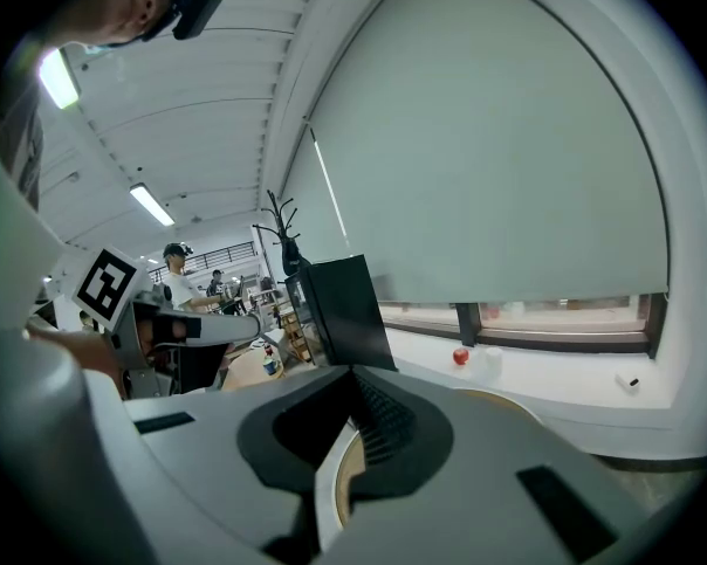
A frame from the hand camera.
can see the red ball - True.
